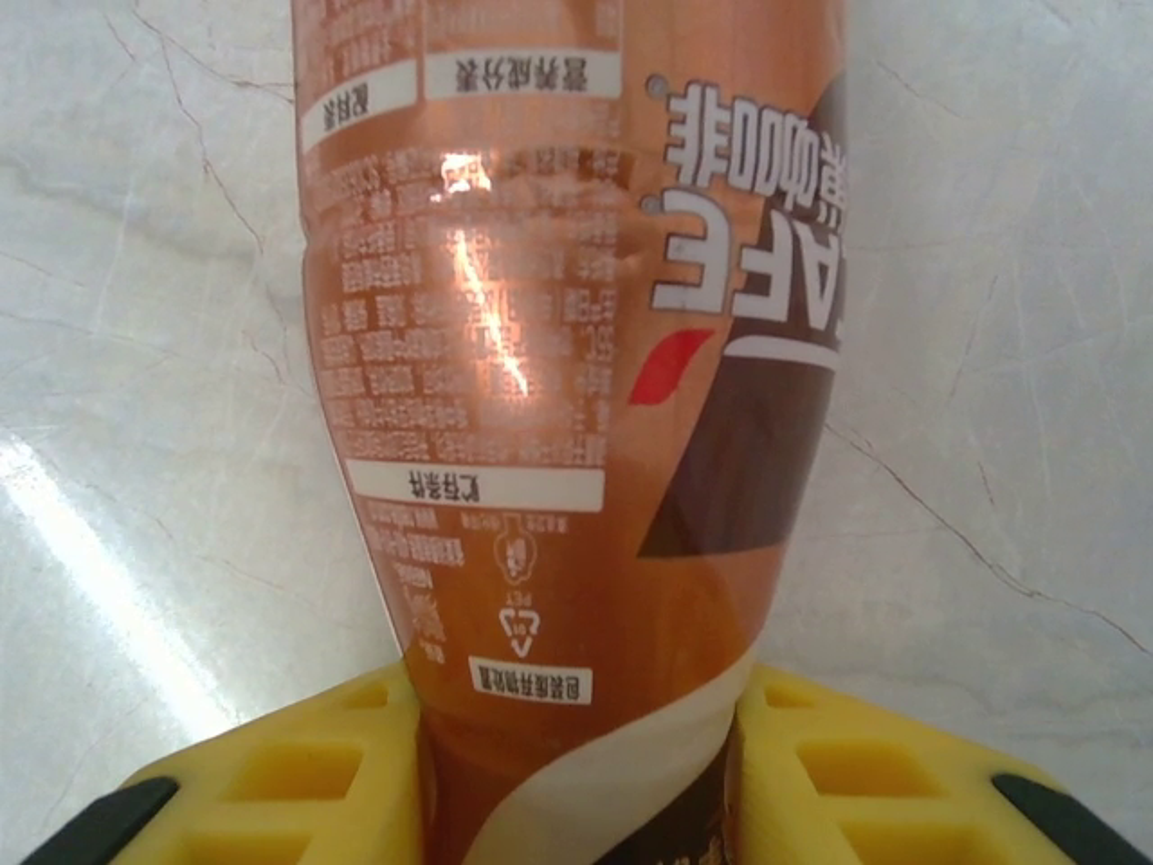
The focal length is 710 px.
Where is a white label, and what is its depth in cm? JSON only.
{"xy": [530, 683], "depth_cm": 6.5}
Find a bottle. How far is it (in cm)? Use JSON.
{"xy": [573, 202], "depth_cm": 5.8}
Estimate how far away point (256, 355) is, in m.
0.105
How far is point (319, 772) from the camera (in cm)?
6.9
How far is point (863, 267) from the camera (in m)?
0.113
